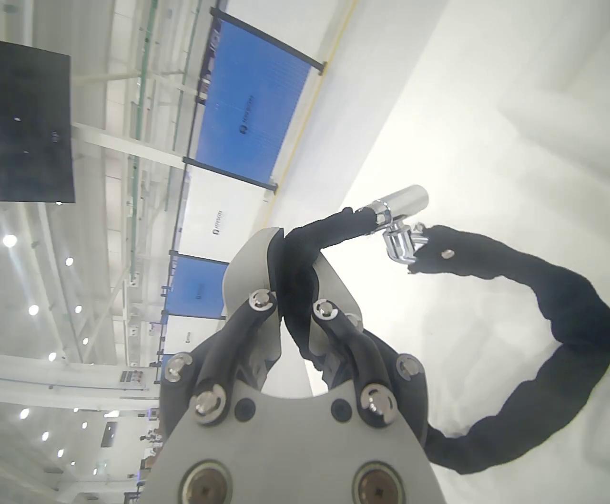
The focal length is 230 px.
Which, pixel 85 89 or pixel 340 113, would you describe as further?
pixel 85 89

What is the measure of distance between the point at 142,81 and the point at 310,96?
3.238m

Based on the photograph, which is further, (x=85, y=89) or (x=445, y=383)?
(x=85, y=89)

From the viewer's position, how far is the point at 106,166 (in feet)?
12.111

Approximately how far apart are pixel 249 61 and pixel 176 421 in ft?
9.758

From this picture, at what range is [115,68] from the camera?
3.618m

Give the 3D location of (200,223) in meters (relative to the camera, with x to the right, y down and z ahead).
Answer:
(-1.347, -0.409, 3.201)

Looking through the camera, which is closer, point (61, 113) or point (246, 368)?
point (246, 368)

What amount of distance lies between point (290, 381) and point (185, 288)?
9.044 ft

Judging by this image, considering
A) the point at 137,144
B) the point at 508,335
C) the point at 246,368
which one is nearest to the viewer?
the point at 246,368

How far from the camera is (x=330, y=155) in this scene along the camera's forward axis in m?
1.908

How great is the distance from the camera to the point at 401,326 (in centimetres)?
25.9

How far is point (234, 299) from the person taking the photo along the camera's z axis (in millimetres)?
103

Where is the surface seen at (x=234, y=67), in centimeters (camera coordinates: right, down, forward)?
(-63.3, -188.0, 223.5)

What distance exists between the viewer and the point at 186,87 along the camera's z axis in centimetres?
386.3

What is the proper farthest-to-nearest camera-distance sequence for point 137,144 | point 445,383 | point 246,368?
point 137,144 → point 445,383 → point 246,368

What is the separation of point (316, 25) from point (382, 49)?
1.165 meters

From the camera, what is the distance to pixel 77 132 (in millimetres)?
2531

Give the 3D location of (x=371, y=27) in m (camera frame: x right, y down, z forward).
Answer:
(0.590, -1.770, 1.686)

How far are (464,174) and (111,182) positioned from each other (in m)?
5.098

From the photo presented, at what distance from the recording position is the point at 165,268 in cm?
462.5

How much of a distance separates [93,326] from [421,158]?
21.142 feet

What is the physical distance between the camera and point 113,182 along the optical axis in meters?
3.850
